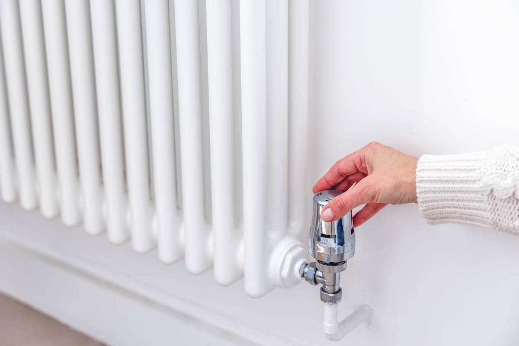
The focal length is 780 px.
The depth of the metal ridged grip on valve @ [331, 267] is 0.986 m.
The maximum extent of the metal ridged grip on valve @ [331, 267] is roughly 0.038 m.
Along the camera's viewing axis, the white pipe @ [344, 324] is 1.057 m out.
